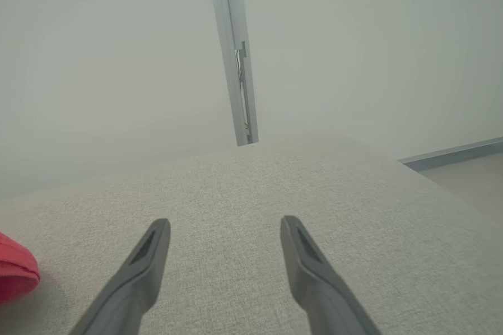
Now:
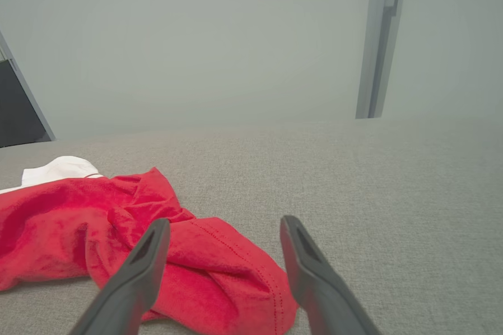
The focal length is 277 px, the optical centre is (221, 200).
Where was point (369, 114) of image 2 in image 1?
[248, 140]
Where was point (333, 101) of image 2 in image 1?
[214, 134]
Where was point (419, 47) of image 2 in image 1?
[272, 80]
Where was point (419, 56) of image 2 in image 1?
[274, 87]
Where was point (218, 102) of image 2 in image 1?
[106, 150]
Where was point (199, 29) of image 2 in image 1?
[69, 84]
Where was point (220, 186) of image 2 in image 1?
[88, 239]
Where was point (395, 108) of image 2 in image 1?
[267, 132]
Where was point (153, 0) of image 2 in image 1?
[14, 60]
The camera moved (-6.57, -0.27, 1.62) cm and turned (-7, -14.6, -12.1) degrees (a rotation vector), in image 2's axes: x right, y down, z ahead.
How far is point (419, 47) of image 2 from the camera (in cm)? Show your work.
Match in image 1: (272, 80)
Lens distortion: too large to triangulate
Depth ~ 60.8 cm
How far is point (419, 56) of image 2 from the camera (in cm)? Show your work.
Match in image 1: (274, 87)
Lens distortion: too large to triangulate
Depth ~ 61.8 cm
